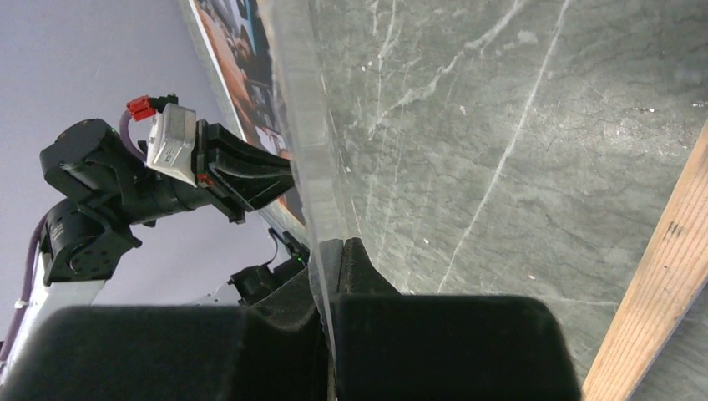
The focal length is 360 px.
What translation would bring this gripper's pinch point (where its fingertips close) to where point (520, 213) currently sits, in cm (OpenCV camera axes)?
(9.5, -1.1, 5.3)

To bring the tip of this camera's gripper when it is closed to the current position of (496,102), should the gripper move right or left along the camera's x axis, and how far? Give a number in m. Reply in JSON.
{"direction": "right", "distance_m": 0.074}

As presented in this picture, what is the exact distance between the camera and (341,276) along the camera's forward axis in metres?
0.10

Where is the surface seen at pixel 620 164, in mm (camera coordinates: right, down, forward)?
(105, -14, 145)

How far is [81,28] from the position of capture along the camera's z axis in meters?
0.61

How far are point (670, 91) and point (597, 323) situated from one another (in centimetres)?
12.7

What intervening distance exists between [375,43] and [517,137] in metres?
0.12

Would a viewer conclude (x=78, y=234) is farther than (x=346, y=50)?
Yes

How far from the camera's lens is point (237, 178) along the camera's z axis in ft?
1.23

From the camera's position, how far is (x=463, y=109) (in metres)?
0.20

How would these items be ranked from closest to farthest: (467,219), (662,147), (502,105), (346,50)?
(662,147) < (502,105) < (467,219) < (346,50)

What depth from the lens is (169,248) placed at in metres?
0.84

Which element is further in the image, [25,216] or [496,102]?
[25,216]

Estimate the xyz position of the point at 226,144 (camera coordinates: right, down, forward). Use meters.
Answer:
(-0.137, -0.055, 0.369)

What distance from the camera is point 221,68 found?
1.894 ft

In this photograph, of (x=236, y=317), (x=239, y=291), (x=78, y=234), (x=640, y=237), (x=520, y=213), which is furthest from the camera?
(x=239, y=291)

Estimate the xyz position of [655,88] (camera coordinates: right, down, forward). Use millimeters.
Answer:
(102, -38, 124)

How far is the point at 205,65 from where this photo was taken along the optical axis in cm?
69.1

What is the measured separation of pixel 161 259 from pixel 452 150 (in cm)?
82.0

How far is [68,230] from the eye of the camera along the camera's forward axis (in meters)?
0.36

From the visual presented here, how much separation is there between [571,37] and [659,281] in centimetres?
10.7

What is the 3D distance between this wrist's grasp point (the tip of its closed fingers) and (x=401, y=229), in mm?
186

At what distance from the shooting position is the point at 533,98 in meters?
0.16

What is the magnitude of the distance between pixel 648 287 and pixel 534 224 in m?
0.06

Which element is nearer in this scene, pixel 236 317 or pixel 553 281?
pixel 236 317

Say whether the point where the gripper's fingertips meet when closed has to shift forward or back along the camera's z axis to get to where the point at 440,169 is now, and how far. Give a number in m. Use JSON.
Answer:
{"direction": "forward", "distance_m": 0.094}

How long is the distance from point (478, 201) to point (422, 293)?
0.515 ft
